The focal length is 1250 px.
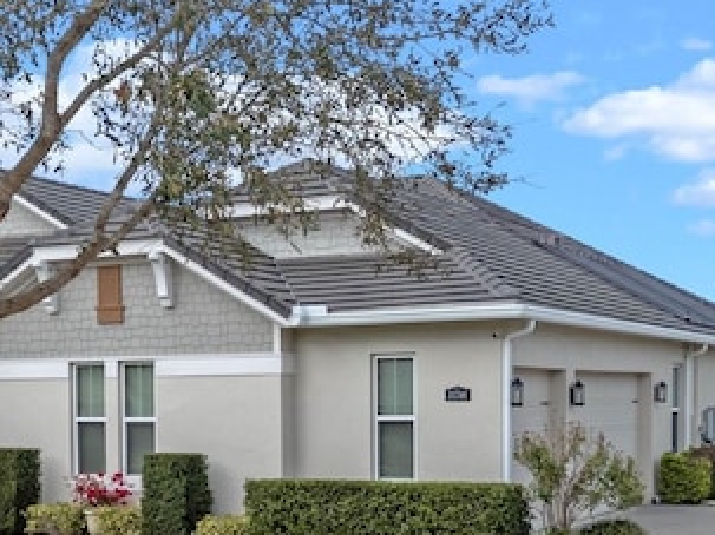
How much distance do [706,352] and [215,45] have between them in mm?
21064

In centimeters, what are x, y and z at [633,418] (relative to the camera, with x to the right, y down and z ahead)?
(492, 272, 2271)

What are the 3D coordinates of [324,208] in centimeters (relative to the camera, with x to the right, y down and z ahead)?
(-44, -77, 1663)

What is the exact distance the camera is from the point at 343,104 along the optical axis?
783 cm

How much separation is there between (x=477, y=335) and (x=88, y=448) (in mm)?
6223

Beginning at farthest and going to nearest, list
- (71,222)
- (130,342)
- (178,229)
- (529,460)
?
(71,222) → (130,342) → (529,460) → (178,229)

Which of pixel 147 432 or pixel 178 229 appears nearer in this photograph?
pixel 178 229

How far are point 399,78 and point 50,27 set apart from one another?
2158 millimetres

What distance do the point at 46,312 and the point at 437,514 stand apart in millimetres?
7068

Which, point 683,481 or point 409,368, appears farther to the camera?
point 683,481

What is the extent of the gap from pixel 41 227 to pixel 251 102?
17.3 meters

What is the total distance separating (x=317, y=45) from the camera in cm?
765

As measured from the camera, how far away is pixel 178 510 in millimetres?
16808

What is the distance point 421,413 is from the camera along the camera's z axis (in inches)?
667

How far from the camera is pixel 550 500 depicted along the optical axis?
15.4m

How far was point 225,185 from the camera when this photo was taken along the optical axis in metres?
7.25

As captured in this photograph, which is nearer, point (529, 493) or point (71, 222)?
point (529, 493)

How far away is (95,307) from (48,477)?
2.73 metres

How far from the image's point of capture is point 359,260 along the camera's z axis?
1822 centimetres

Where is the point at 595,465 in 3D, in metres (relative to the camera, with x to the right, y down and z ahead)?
(2.85, 2.38, 15.13)

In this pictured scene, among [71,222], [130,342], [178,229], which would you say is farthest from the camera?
[71,222]

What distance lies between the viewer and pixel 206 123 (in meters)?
6.91

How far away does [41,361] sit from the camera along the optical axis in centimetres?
1873
